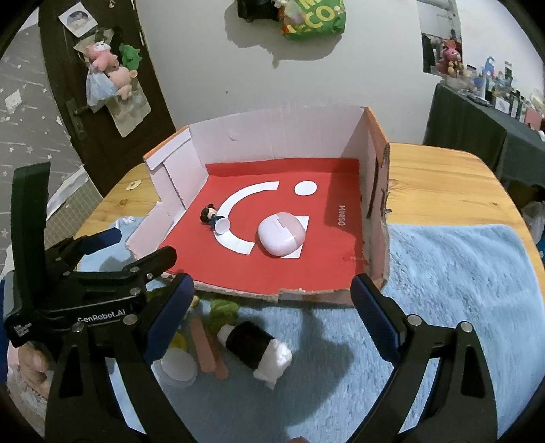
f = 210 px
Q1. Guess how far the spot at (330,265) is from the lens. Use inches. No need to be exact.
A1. It's roughly 8 in from the lens.

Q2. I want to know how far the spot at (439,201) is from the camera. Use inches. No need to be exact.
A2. 9 in or so.

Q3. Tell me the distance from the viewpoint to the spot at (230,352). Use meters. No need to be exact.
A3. 0.16 m.

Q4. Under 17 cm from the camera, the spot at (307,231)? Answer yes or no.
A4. no

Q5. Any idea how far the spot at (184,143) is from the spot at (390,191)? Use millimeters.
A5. Approximately 328 mm.

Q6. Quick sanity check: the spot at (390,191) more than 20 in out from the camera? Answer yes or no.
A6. no

